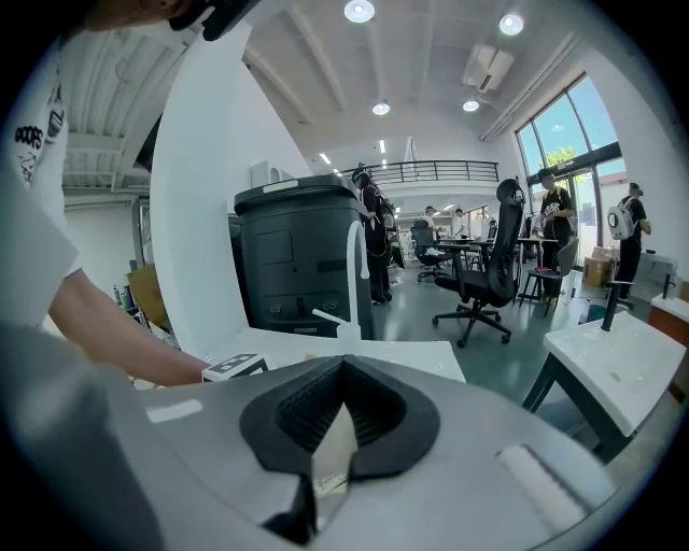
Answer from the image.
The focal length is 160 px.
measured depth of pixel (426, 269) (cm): 339
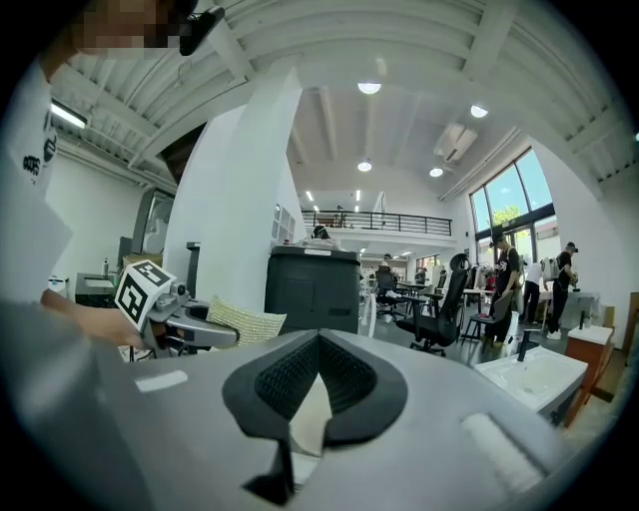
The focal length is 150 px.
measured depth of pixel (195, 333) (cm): 16
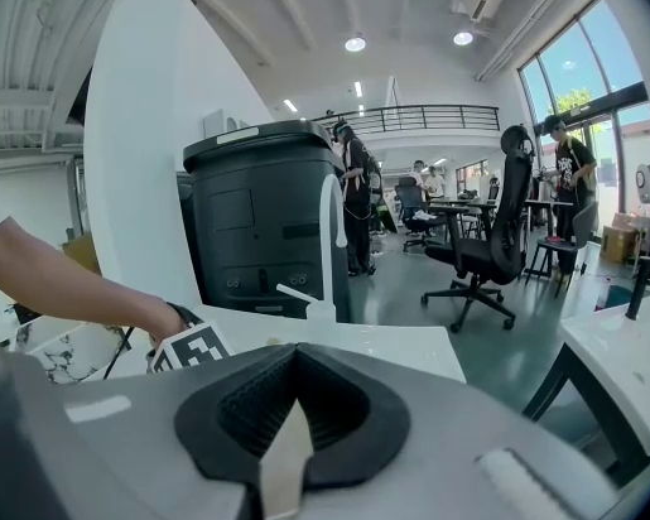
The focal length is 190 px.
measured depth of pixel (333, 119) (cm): 488
